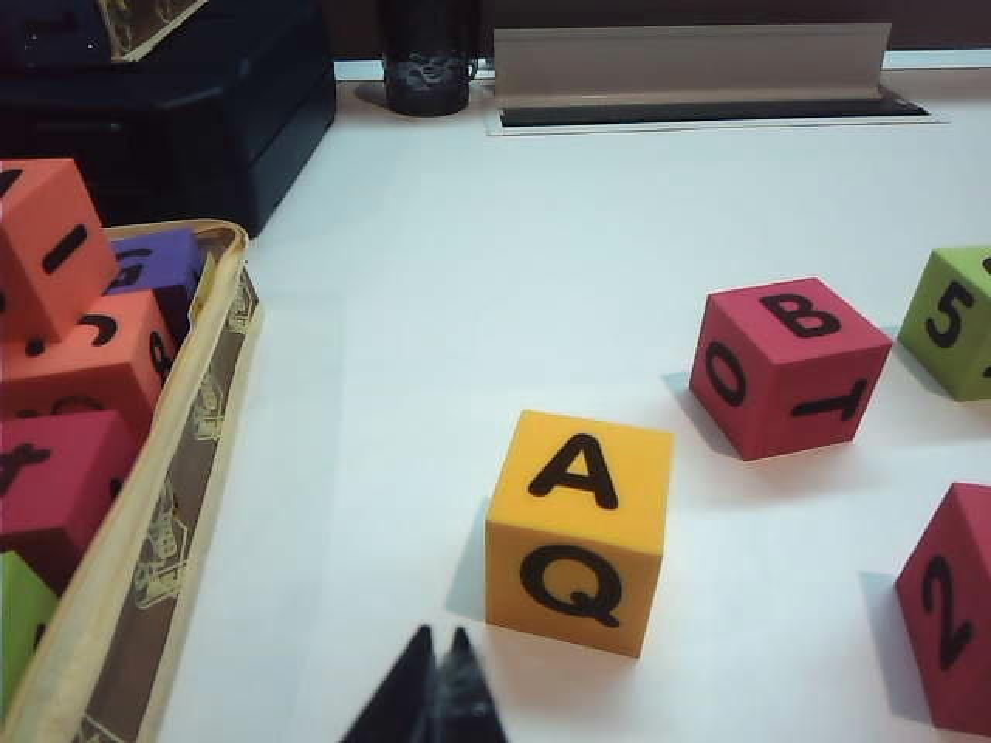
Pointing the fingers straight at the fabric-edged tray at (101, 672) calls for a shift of 3.5 inches to the left and 2.6 inches down.
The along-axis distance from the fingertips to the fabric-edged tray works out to 1.9 inches.
